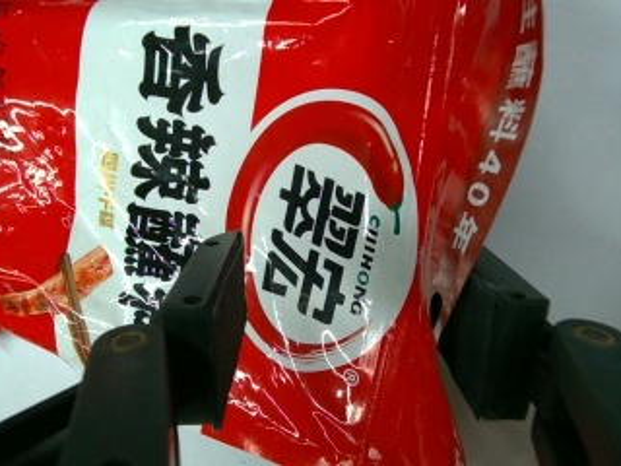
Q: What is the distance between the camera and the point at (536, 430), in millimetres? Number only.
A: 73
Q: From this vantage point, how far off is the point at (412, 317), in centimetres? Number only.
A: 9.5
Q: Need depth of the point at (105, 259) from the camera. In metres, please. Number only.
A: 0.146
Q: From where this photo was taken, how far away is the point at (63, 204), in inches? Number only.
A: 5.7
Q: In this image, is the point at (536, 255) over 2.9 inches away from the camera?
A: Yes.
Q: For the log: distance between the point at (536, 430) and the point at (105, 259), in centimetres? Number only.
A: 13.5
